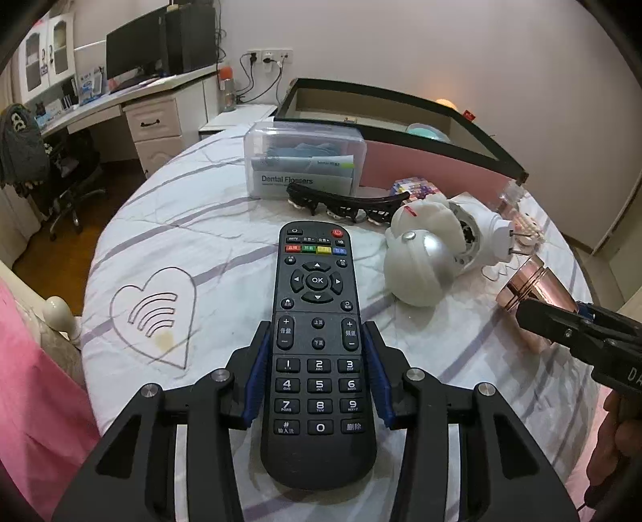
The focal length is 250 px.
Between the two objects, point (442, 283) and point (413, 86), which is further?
point (413, 86)

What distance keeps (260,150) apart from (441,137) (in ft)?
0.791

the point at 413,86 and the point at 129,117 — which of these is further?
the point at 413,86

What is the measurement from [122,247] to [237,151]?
15.7 cm

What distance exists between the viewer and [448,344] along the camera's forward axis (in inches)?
4.96

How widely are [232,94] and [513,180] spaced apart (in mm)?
1364

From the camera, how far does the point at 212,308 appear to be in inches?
5.04

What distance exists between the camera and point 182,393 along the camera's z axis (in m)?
0.068

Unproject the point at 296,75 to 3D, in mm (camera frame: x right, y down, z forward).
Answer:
(-99, -1008, 1034)

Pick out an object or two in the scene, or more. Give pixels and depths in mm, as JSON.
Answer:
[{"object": "remote", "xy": [318, 353], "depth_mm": 102}]

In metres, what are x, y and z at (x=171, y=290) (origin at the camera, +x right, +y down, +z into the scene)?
(-0.087, 0.016, 0.132)

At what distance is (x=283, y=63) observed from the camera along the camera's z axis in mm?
979

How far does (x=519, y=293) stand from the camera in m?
0.121

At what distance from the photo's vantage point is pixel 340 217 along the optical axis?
7.22 inches

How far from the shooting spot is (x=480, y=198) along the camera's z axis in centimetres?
21.6

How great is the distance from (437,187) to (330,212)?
118 mm

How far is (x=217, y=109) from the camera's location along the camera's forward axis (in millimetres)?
1056

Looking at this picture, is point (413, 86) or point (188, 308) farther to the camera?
point (413, 86)
